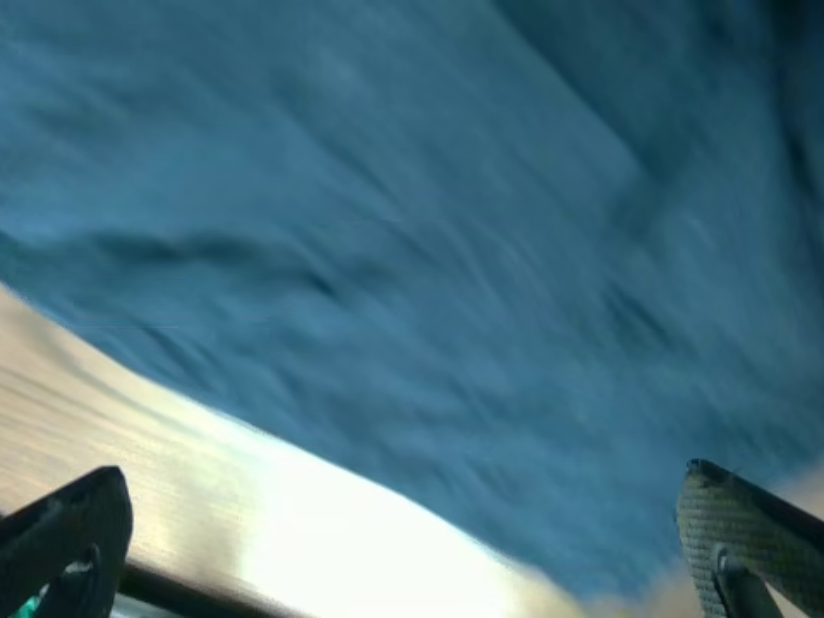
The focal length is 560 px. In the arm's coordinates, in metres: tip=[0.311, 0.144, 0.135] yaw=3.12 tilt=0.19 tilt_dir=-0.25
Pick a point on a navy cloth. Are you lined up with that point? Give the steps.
Navy cloth: pixel (519, 241)
Where the gripper would land: (468, 258)
Error right in the image ≈ 0.020 m
Error up in the image ≈ 0.008 m
Image right, in the arm's axes = (cos(yaw), sin(yaw)) = (cos(3.12), sin(3.12)) = (-1.000, 0.022)
Image up, in the arm's axes = (-sin(yaw), cos(yaw)) = (-0.022, -1.000)
Move = error right × image right + error up × image up = 0.020 × (-1.000, 0.022) + 0.008 × (-0.022, -1.000) = (-0.020, -0.008) m
Goal = tip + move = (0.311, 0.144) + (-0.020, -0.008) = (0.291, 0.136) m
Distance to move = √((-0.020)² + (-0.008)²) = 0.022 m
Lined up (within 0.02 m)? 0.022 ≥ 0.02, so no
